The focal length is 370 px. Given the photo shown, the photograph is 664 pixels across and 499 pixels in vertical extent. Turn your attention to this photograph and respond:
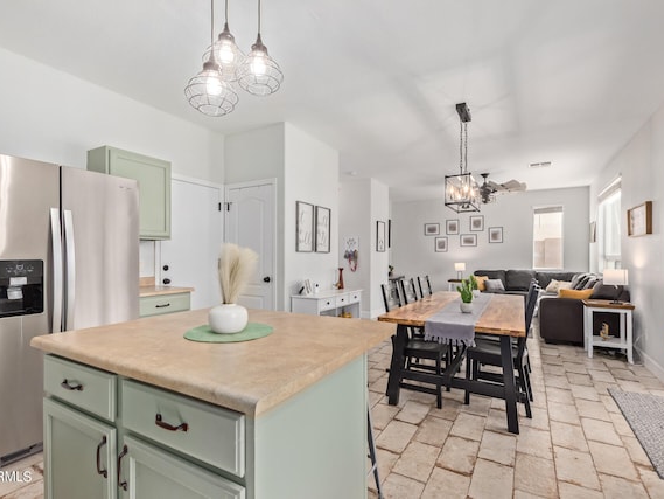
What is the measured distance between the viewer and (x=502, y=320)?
2778 millimetres

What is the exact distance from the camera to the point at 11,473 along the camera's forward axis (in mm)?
2004

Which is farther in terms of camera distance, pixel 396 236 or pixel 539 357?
pixel 396 236

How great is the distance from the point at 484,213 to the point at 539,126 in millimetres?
4791

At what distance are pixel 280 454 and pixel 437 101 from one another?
3.36 metres

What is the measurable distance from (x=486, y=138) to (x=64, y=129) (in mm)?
4393

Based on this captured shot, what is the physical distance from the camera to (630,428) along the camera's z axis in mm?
2545

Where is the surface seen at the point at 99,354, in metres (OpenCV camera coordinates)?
(-0.71, 0.32, 1.11)

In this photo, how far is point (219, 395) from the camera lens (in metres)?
0.82

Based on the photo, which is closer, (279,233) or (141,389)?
(141,389)

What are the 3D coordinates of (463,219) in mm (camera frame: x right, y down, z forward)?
(3193, -737, 8980)

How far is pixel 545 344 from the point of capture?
16.3ft

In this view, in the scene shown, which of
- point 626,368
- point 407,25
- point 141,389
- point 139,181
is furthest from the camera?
point 626,368

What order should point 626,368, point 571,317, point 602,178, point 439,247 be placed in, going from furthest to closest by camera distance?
point 439,247 > point 602,178 > point 571,317 > point 626,368

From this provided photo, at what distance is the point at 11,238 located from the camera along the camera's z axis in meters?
2.05

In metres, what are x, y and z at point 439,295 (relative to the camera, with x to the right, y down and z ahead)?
(1.32, 0.56, 4.55)

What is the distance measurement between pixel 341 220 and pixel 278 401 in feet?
20.6

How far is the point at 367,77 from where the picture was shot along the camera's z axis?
301cm

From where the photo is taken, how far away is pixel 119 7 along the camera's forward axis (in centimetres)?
215

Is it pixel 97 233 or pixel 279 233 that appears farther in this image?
pixel 279 233

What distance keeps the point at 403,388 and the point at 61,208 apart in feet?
8.96

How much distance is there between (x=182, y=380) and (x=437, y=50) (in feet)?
8.80

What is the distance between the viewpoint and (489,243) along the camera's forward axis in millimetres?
8687
